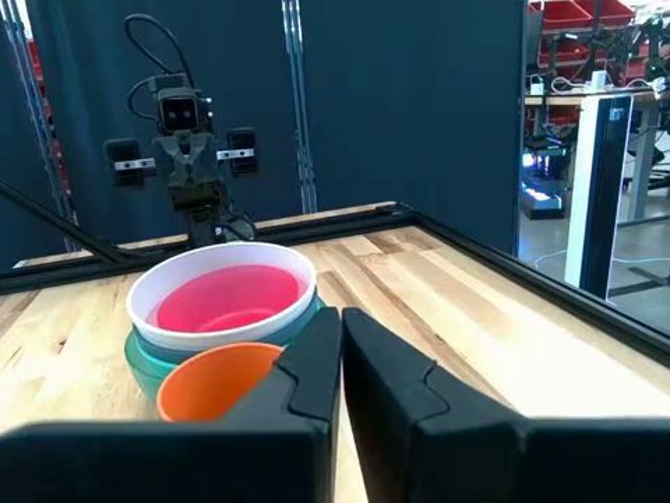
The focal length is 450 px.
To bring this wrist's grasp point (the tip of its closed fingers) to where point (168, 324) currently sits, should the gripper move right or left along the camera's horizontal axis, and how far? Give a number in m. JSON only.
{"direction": "left", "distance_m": 0.165}

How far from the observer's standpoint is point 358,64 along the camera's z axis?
5.043 ft

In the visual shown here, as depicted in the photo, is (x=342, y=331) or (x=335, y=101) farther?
(x=335, y=101)

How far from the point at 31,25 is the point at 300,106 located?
2.767 ft

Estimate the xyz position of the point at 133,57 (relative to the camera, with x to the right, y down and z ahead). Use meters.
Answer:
(-0.628, -0.601, 1.357)

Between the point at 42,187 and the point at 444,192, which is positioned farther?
the point at 444,192

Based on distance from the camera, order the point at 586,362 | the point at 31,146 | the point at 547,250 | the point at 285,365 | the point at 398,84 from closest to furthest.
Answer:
the point at 285,365 < the point at 586,362 < the point at 31,146 < the point at 398,84 < the point at 547,250

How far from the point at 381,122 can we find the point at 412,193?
0.950 ft

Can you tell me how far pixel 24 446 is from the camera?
0.03m

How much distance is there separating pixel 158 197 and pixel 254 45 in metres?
0.59

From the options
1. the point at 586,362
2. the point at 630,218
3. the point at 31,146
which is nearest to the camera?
the point at 586,362

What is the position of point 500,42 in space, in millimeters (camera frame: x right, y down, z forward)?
(569, -722, 1606)

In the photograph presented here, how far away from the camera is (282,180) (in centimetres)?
160.7

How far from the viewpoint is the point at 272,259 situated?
493 millimetres

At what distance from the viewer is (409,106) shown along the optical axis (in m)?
1.61

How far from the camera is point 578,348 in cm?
42.8

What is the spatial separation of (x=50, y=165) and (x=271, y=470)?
1.64 metres

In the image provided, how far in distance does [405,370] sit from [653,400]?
0.38 m

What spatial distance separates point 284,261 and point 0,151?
1348 millimetres

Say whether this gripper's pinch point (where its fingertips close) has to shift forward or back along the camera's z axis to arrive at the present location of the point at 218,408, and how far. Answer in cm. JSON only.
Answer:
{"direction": "forward", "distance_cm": 14.9}

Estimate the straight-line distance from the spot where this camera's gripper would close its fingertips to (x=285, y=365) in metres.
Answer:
0.04

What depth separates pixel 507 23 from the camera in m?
1.59

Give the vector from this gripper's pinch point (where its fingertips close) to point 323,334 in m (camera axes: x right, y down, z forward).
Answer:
(-0.004, -0.003, -0.023)

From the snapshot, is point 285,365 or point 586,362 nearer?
point 285,365

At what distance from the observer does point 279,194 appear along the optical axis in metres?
1.62

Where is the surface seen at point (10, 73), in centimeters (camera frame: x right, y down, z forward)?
(-97.4, -53.5, 127.7)

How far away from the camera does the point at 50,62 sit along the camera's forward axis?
1.30 metres
